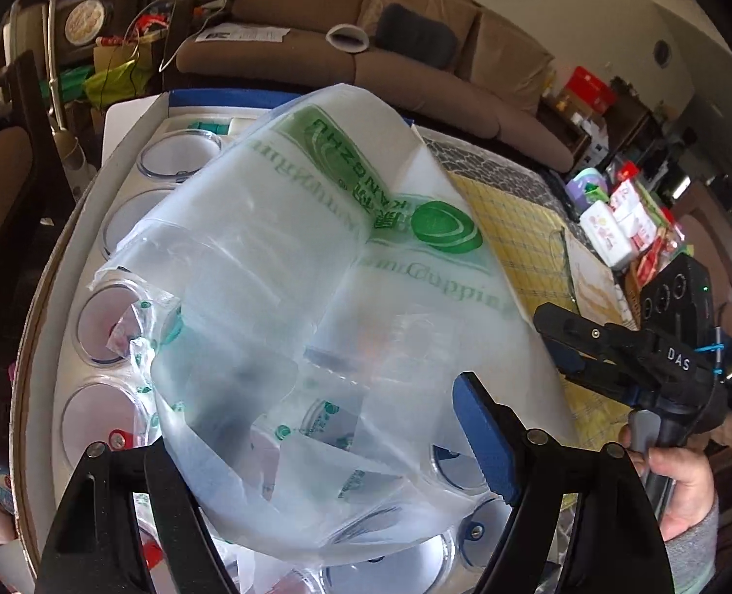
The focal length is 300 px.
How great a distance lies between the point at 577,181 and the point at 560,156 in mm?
759

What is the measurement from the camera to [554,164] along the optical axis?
1.222 meters

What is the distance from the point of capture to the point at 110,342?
10.6 cm

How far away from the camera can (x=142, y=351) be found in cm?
10.7

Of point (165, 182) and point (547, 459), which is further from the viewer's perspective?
point (165, 182)

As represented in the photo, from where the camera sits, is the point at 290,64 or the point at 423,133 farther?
the point at 290,64

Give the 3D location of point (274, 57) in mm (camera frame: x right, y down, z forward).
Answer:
(-274, -746, 682)

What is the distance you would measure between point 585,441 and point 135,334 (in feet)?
1.505

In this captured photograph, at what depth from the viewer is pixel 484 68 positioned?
1.165 meters

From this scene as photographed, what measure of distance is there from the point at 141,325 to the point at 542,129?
5.845 feet

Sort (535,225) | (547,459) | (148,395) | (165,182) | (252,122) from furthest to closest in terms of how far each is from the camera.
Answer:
(535,225) > (252,122) > (165,182) > (148,395) > (547,459)

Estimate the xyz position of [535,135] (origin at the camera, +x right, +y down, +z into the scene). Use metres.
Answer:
(0.817, -0.767, 1.117)

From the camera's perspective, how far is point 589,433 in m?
0.283

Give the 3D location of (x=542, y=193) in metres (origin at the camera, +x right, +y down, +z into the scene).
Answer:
(0.450, -0.261, 0.635)

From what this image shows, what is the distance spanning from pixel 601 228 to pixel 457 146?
0.424 m

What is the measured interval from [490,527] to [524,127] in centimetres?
149.2

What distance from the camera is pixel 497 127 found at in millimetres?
1027

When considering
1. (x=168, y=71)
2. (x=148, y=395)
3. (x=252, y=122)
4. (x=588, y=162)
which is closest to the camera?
(x=148, y=395)

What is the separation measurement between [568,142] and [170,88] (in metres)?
1.915

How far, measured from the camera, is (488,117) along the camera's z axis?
0.998m

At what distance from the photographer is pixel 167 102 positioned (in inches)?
8.00

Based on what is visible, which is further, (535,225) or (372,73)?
(372,73)

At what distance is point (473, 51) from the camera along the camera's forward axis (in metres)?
1.114
